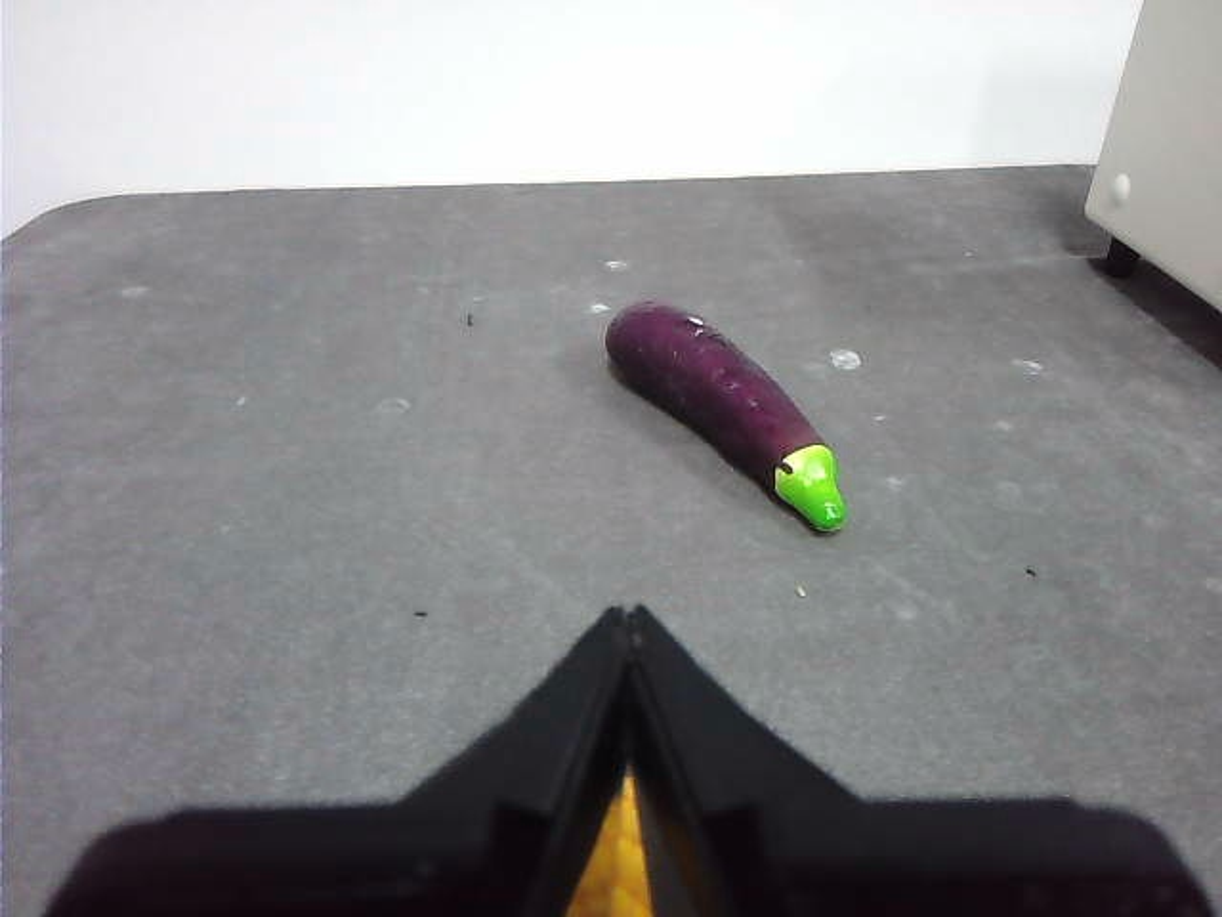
Find the true width of the eggplant. Measure in centimetres. Answer in JSON.

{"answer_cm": 3.7}

